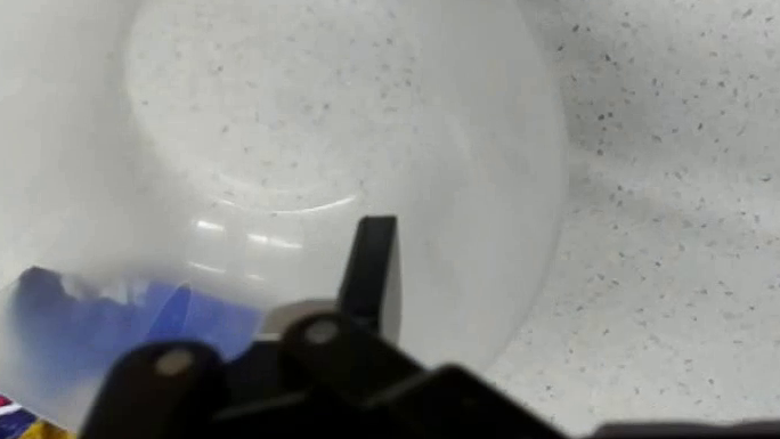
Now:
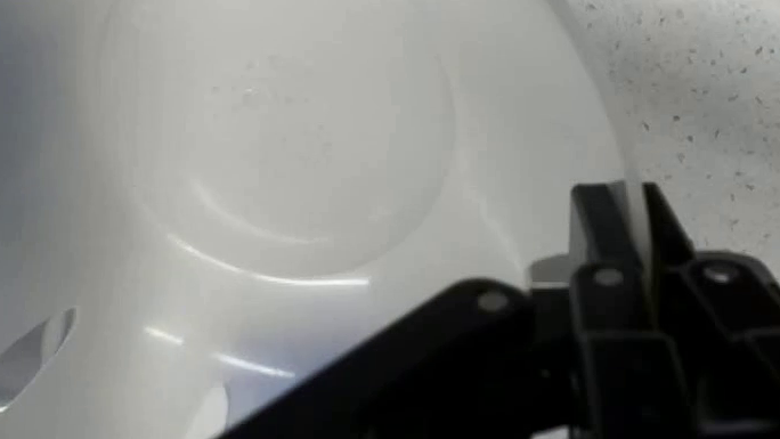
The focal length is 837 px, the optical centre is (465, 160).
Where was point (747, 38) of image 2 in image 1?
[565, 15]
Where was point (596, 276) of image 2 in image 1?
on the gripper
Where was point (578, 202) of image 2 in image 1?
moved
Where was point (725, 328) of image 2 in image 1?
on the gripper
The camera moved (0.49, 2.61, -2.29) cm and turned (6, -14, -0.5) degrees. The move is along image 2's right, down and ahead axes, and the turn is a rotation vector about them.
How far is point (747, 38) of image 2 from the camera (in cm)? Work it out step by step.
Same point in image 1: (565, 15)
Lens distortion: small
Corrected for the turn = (565, 15) rotated by (-6, 14, 0.5) degrees = (782, 100)
Shift in y = 100 - 38 = 62 px
Pixels from centre = 100 - 160 = -60 px
Depth = (focal length * move down - pixels from centre * move ahead) / shift = (837 * 2.61 - (-60) * (-2.29)) / 62 = (2184.57 - 137.4) / 62 = 2047.17 / 62 = 33.0 cm
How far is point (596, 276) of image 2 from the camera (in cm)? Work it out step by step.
Same point in image 1: it moves with the camera, so can't triangulate
Estimated depth ~ 12.7 cm
